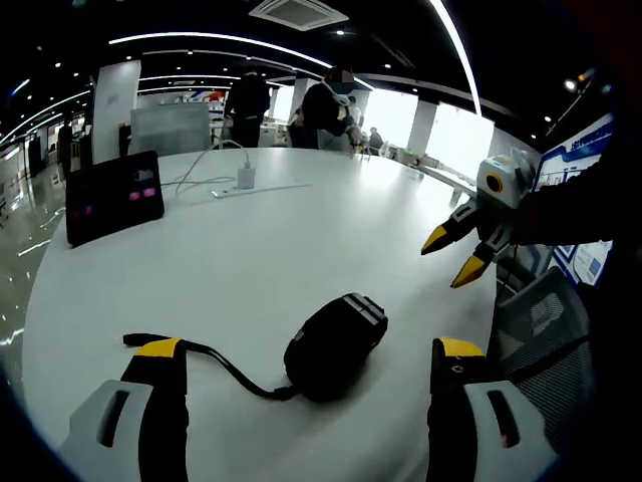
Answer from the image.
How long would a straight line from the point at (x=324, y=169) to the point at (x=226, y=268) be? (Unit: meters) 0.713
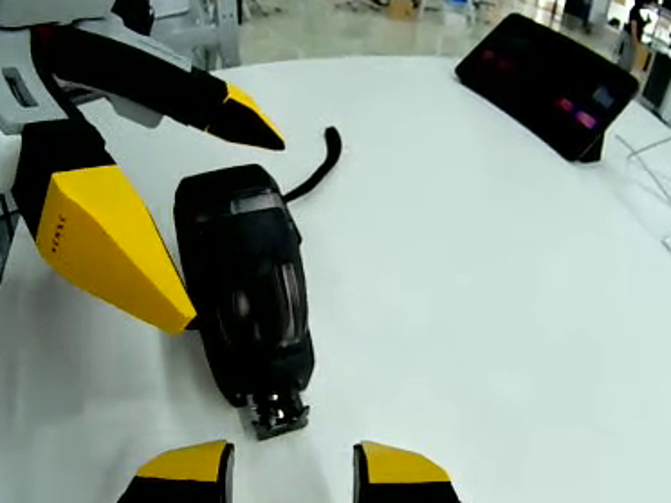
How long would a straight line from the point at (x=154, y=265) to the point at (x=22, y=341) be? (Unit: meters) 0.175
